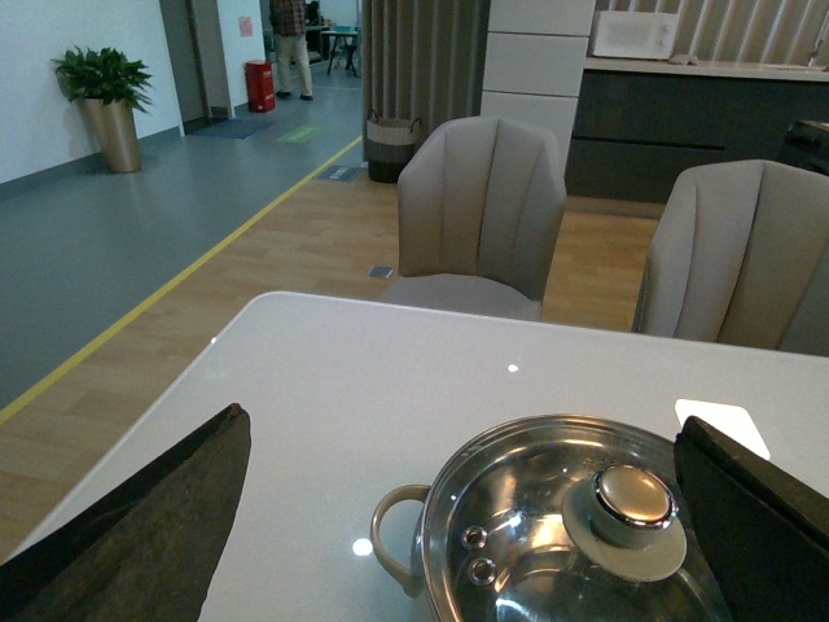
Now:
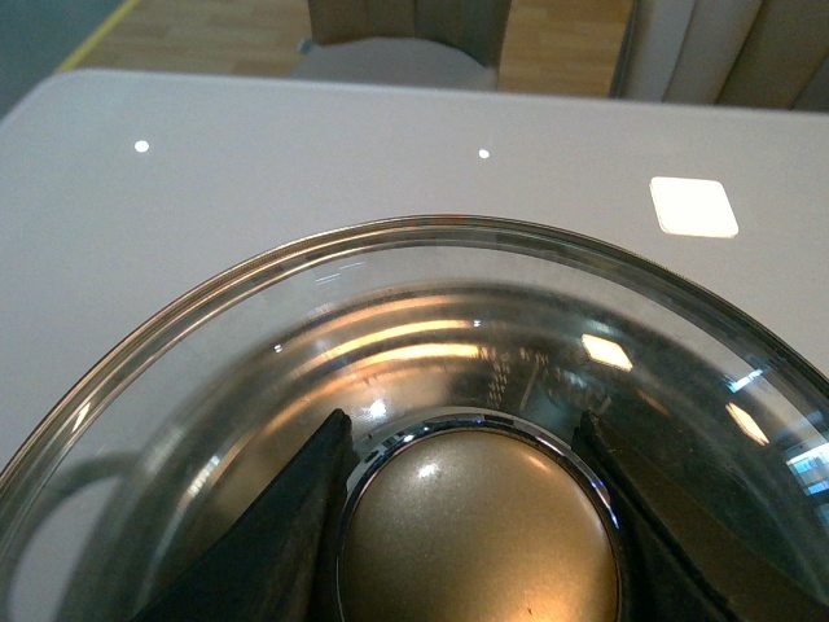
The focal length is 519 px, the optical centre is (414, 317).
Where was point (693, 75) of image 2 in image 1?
[696, 318]
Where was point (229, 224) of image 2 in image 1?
[389, 396]
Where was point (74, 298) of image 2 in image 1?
[294, 433]
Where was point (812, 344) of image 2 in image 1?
hidden
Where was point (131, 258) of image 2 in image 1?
[327, 412]
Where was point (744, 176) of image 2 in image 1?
[735, 389]
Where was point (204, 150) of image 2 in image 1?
[366, 348]
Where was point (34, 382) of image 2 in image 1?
[277, 482]
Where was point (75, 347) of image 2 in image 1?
[299, 464]
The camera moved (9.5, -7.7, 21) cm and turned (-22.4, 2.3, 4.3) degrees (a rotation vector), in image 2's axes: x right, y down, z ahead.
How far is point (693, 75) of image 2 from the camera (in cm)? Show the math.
Same point in image 1: (696, 318)
Lens distortion: small
Corrected for the turn = (696, 318) rotated by (22.4, -2.3, -4.3) degrees = (684, 84)
Shift in x = 684 − 693 = -9 px, too small to triangulate
Estimated depth ≈ 86.3 cm
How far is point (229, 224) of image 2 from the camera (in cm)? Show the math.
Same point in image 1: (389, 396)
Lens distortion: small
Corrected for the turn = (389, 396) rotated by (22.4, -2.3, -4.3) degrees = (366, 193)
Shift in x = 366 − 229 = 137 px
Pixels from centre = 366 − 414 = -48 px
Depth = (focal length × move right − pixels from centre × move ahead) ÷ shift = (519 × 9.5 − (-48) × 21) ÷ 137 = (4930.5 − (-1008)) ÷ 137 = 5938.5 ÷ 137 = 43.3 cm
